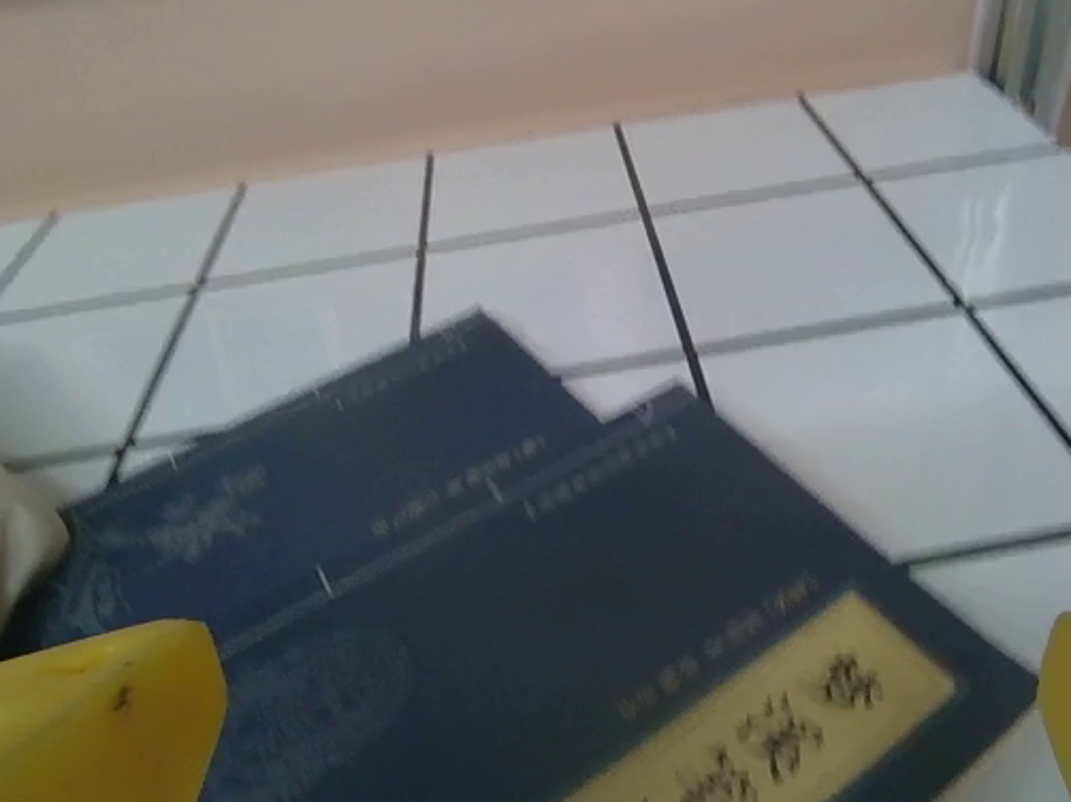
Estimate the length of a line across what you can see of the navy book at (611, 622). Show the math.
Actual size ≈ 17.4 cm
Endpoints: (242, 622), (961, 622)
Apparent size = 961 - 242 = 719 px
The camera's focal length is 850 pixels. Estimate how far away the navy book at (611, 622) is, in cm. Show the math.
Distance = focal length × actual size / apparent size = 850 × 17.4 / 719 = 20.6 cm
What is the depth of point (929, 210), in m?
0.353
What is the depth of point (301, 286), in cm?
35.9
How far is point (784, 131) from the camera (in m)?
0.423
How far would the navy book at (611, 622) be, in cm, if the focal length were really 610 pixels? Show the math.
Distance = focal length × actual size / apparent size = 610 × 17.4 / 719 = 14.8 cm
